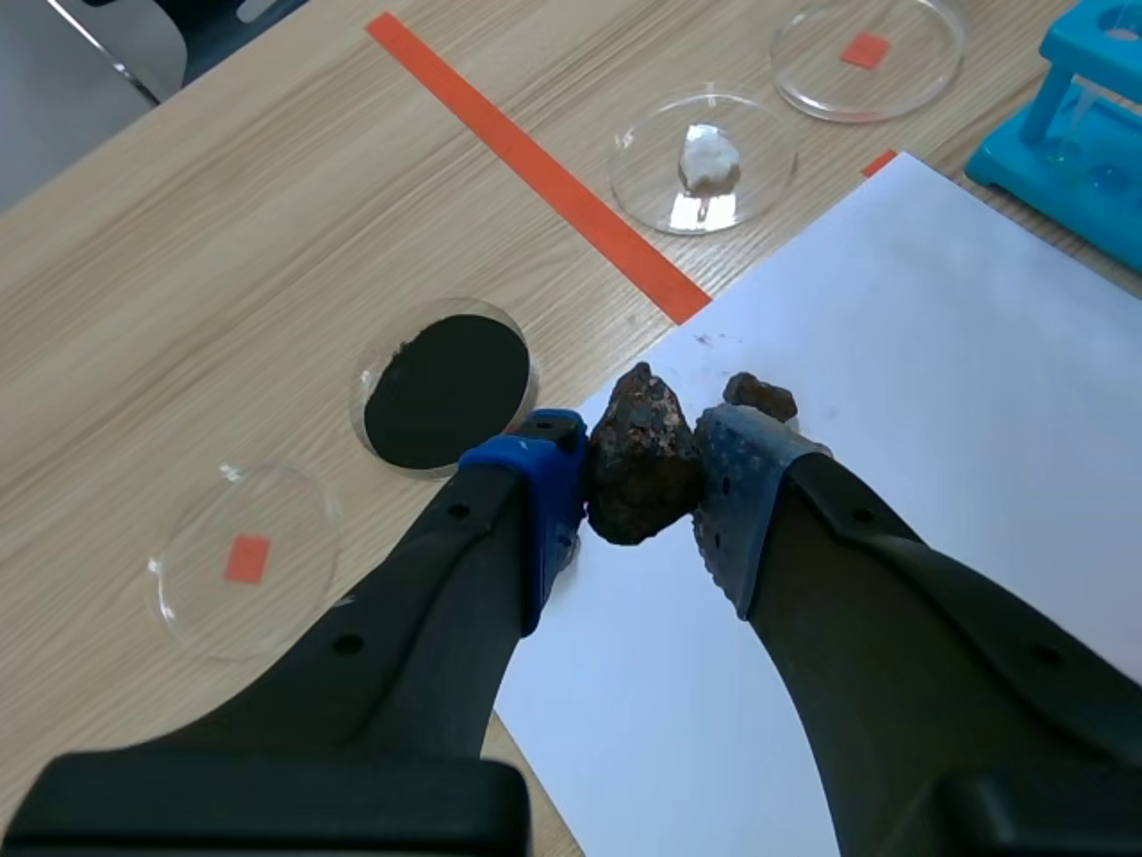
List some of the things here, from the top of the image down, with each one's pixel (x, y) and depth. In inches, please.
1. clear petri dish: [848, 61]; 14.0 in
2. blue test tube rack: [1073, 154]; 11.4 in
3. white rock: [709, 163]; 13.1 in
4. clear petri dish: [648, 183]; 13.8 in
5. orange tape strip: [641, 263]; 13.1 in
6. clear petri dish: [446, 377]; 12.8 in
7. white paper sheet: [984, 381]; 10.8 in
8. clear petri dish: [250, 563]; 12.2 in

